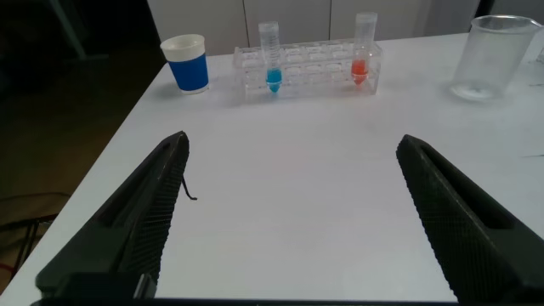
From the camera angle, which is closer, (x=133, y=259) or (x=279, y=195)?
(x=133, y=259)

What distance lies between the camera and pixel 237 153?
1.249 ft

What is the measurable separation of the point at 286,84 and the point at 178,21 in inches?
37.64

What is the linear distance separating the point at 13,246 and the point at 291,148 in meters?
1.456

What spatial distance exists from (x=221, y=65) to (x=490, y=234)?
0.607 m

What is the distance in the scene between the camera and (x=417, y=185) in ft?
0.325

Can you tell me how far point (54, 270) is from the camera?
0.063 m

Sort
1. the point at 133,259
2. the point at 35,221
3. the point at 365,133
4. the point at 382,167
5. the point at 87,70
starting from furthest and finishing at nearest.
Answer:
the point at 87,70, the point at 35,221, the point at 365,133, the point at 382,167, the point at 133,259

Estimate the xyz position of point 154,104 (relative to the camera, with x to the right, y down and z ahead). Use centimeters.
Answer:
(-21.0, -8.9, 50.8)

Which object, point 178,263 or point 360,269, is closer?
point 360,269

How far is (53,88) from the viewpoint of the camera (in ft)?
7.958

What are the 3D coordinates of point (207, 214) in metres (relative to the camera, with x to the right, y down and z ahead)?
(-0.066, 0.070, 0.307)

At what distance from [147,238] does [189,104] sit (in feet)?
1.460

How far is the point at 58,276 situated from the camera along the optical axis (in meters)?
0.061

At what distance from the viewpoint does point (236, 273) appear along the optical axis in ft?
0.832

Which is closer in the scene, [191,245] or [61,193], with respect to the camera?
[191,245]

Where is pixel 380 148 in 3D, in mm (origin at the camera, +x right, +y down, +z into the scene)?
(150, -5, 362)

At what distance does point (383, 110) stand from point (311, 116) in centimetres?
11.4

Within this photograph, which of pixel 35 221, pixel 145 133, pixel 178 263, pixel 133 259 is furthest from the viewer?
pixel 35 221

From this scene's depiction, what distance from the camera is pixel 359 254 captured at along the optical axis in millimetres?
255

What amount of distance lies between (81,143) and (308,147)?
6.207 ft

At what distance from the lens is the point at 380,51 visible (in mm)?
432

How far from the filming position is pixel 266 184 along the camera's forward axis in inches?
13.09
